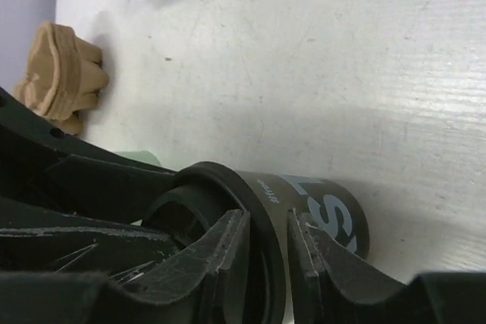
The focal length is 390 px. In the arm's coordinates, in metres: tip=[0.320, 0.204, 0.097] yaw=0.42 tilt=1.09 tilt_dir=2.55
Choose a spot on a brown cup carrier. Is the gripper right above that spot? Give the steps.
Brown cup carrier: pixel (65, 79)
Spot straight below the gripper: (386, 186)
Error right in the picture ≈ -0.377 m
Error up in the picture ≈ 0.099 m
Picture right, in the arm's axes = (cos(yaw), sin(yaw)) = (cos(0.42), sin(0.42)) = (0.913, 0.408)
Picture up, in the arm's axes = (-sin(yaw), cos(yaw)) = (-0.408, 0.913)
Move = error right × picture right + error up × picture up = -0.377 × (0.913, 0.408) + 0.099 × (-0.408, 0.913) = (-0.385, -0.063) m
New position = tip + move = (0.320, 0.204) + (-0.385, -0.063) = (-0.065, 0.141) m
Length of the move = √((-0.385)² + (-0.063)²) = 0.390 m
Lined up (within 0.02 m)? 0.390 ≥ 0.02, so no
